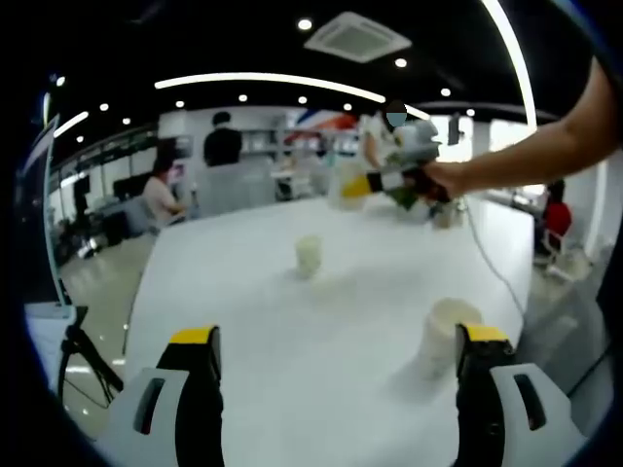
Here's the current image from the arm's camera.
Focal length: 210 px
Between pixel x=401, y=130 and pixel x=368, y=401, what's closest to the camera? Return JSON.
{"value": "pixel x=368, y=401"}
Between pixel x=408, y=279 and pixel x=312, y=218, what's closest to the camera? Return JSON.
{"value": "pixel x=408, y=279"}
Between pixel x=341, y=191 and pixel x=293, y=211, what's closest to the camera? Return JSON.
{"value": "pixel x=341, y=191"}
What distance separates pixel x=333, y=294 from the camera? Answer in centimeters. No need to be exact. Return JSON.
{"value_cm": 42}
